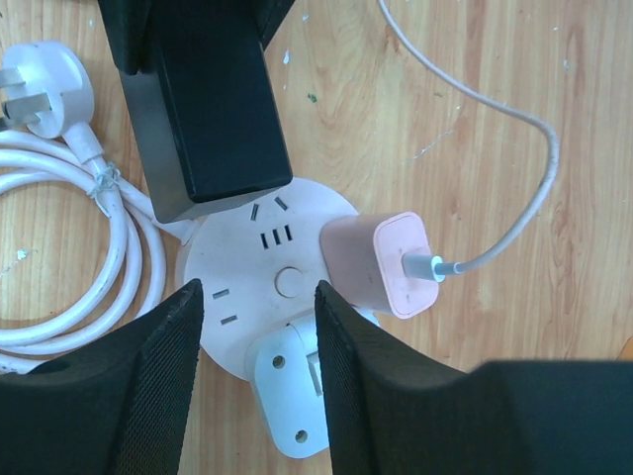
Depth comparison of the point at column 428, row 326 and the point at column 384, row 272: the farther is the point at column 428, row 326.
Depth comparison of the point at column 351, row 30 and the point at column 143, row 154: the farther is the point at column 351, row 30.
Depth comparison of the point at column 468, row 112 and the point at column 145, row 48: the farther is the point at column 468, row 112.
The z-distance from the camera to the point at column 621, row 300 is 362 millimetres.
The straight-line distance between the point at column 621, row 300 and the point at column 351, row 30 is 302 millimetres.
